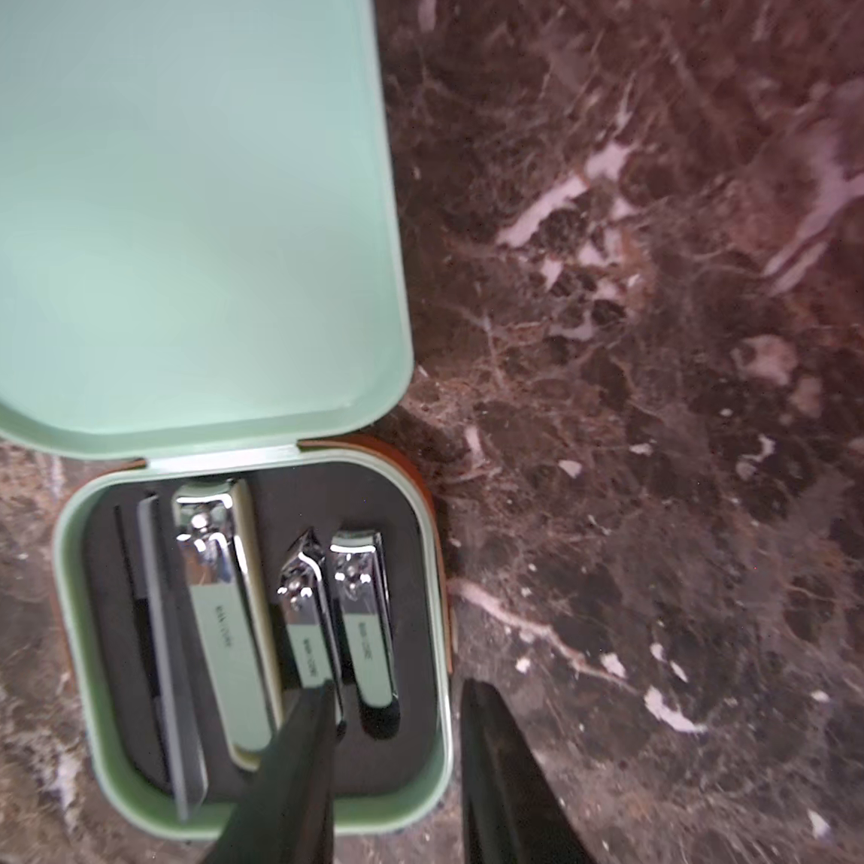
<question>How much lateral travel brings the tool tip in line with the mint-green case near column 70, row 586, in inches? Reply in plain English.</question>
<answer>My estimate is 3.6 in left.</answer>
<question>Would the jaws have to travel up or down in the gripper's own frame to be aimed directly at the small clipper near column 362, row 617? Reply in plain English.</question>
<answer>It's down in the gripper's frame.</answer>
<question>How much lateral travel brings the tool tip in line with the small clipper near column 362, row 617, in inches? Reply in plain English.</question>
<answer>My estimate is 0.3 in left.</answer>
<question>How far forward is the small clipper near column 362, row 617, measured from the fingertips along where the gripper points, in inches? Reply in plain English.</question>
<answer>1.6 in along the approach axis.</answer>
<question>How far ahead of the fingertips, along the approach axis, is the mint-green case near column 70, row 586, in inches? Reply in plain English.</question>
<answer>That'd be 1.8 in.</answer>
